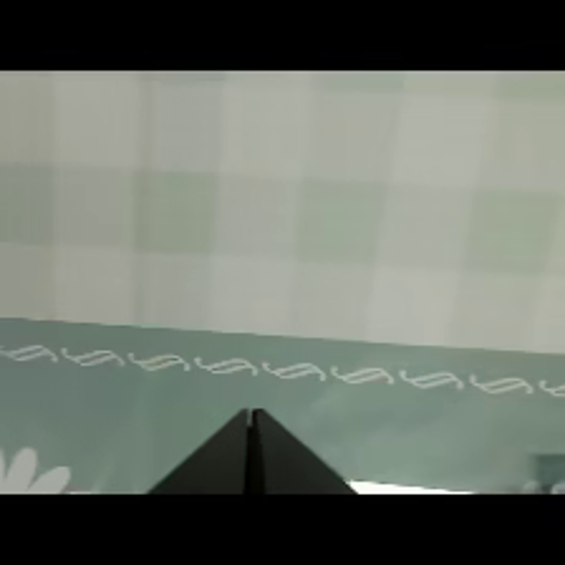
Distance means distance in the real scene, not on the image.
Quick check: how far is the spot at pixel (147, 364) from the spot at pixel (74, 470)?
8.2 centimeters
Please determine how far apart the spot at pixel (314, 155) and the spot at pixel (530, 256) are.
12.5 centimeters
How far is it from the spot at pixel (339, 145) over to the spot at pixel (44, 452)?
24.3 centimeters
